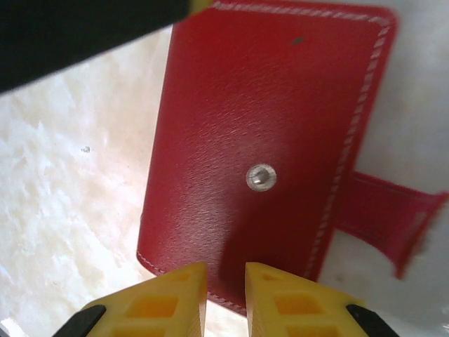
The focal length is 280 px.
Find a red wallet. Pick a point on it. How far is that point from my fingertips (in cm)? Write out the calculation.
Where the fingertips would meet: at (226, 275), depth ≈ 9.3 cm
Red wallet: at (271, 82), depth ≈ 7.7 cm
Forward = object depth - fingertip depth = 7.7 - 9.3 = -1.6 cm
Right of the fingertips ≈ 1.3 cm
Down from the fingertips ≈ -6.0 cm
Distance = √(forward² + right² + down²) = √((-1.6)² + 1.3² + (-6.0)²) = 6.3 cm
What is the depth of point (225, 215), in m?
0.089
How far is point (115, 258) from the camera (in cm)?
15.4
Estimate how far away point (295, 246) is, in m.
0.081
